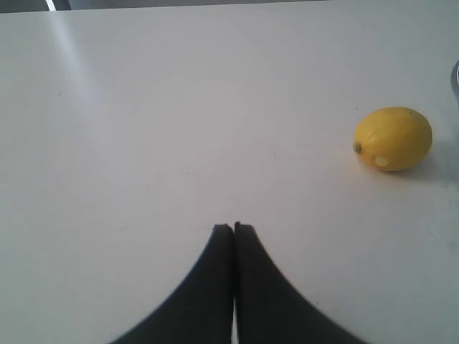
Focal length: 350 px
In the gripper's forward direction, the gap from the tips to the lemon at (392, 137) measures 0.172 m.
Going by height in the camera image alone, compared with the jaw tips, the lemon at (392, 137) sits higher.
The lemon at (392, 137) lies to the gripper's right.
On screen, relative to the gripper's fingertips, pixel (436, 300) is lower.
